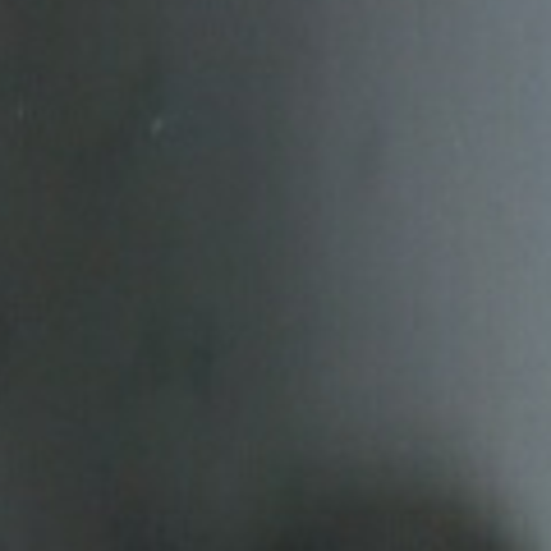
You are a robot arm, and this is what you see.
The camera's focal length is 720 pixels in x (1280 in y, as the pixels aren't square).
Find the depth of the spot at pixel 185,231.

About 0.152 m from the camera.

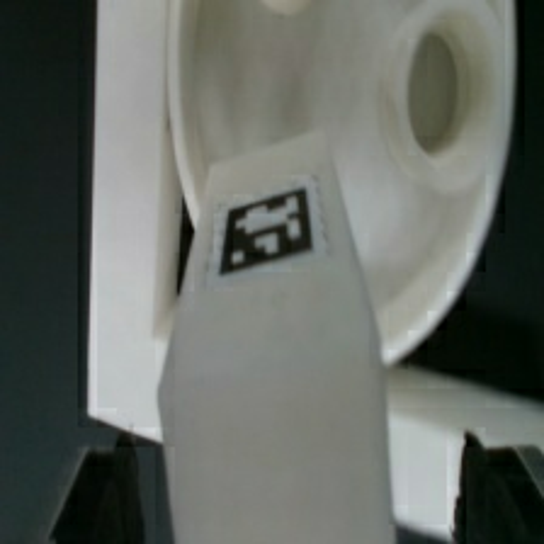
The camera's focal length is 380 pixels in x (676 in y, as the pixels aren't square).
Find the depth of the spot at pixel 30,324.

About 0.152 m from the camera.

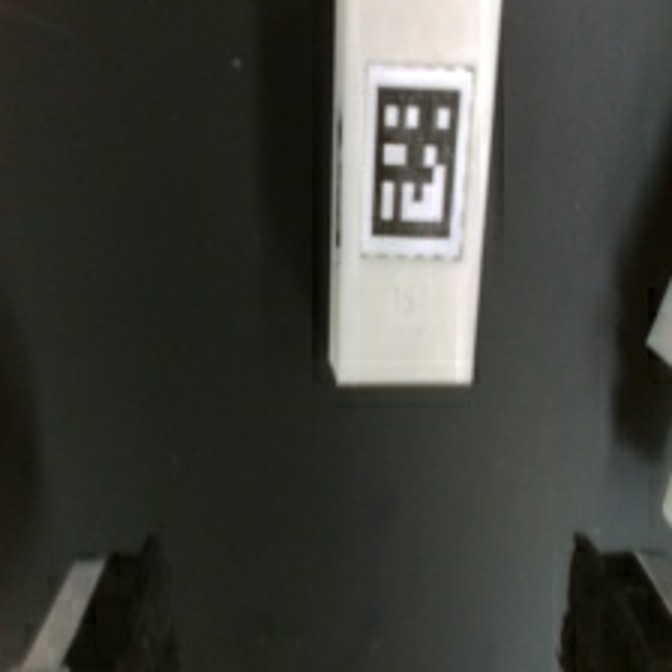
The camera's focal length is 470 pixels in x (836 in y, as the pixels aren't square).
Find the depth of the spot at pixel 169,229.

About 0.145 m from the camera.

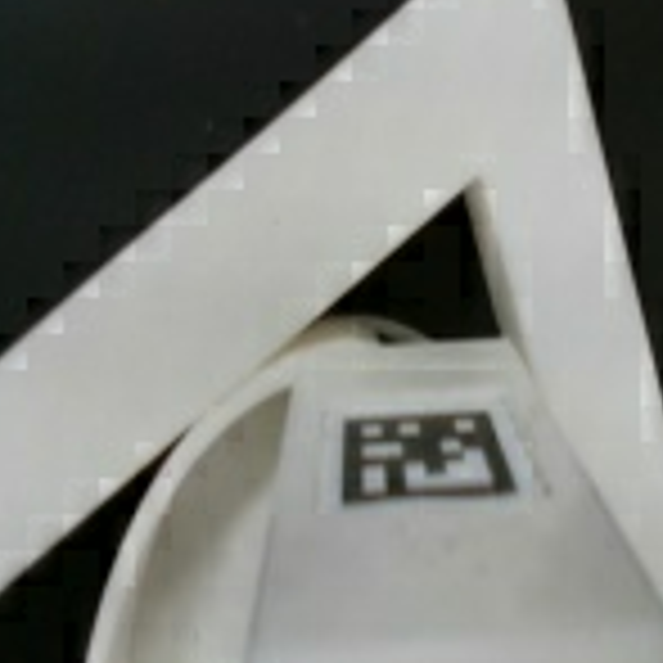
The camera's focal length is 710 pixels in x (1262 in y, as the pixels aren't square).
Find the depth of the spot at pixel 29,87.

About 0.152 m from the camera.

